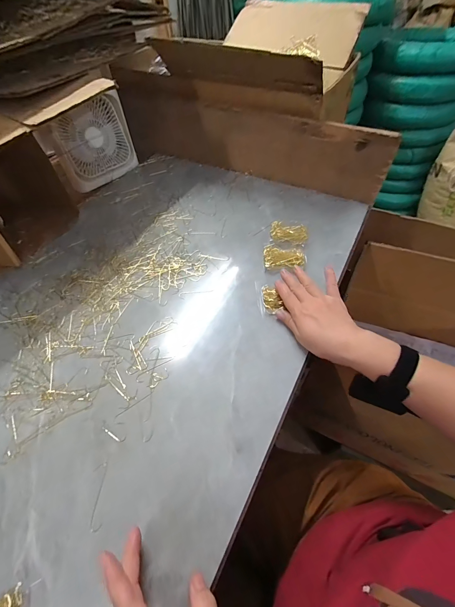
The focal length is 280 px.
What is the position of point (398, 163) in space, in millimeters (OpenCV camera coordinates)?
(885, -725, 1424)

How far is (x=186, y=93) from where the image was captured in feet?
2.211

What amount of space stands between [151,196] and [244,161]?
0.255 m

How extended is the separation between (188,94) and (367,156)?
0.451 metres

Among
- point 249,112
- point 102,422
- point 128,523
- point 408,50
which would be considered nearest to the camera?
point 128,523

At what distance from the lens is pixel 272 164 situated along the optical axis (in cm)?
67.6

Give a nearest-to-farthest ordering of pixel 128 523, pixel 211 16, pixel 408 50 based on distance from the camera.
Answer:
pixel 128 523
pixel 408 50
pixel 211 16

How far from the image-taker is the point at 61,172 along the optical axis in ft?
2.366

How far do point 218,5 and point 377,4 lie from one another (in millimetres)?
690

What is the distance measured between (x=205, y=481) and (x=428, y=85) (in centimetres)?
159.3

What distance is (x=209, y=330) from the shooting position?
0.438 metres

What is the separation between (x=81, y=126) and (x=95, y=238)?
0.326 metres

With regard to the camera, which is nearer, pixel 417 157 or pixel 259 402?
pixel 259 402

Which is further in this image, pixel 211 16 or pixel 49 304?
pixel 211 16

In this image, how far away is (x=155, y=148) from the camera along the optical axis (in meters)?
0.817

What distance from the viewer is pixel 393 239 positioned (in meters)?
1.117

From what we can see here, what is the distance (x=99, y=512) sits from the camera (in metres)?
0.302

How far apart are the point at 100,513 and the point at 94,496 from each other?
0.019 metres

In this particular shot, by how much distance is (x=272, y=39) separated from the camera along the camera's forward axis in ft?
2.560

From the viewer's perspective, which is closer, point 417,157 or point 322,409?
point 322,409

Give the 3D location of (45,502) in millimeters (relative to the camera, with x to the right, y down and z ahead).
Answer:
(-207, 226, 312)

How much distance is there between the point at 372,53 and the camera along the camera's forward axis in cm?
116.1

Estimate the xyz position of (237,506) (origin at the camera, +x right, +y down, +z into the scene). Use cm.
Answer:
(1.1, 22.4, 30.4)
